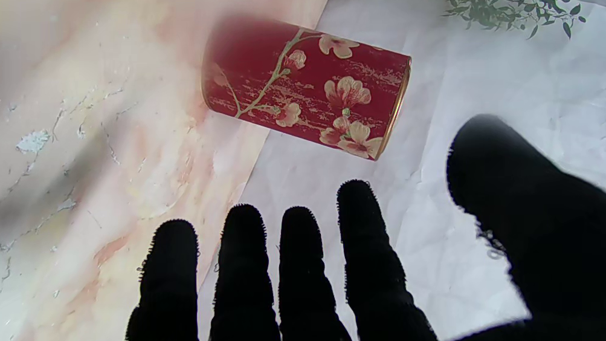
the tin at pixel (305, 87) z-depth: 28.3 cm
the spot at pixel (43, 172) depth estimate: 17.7 cm
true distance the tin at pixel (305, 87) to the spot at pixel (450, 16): 55.2 cm
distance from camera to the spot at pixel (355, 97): 27.6 cm
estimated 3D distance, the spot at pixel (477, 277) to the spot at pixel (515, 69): 40.3 cm
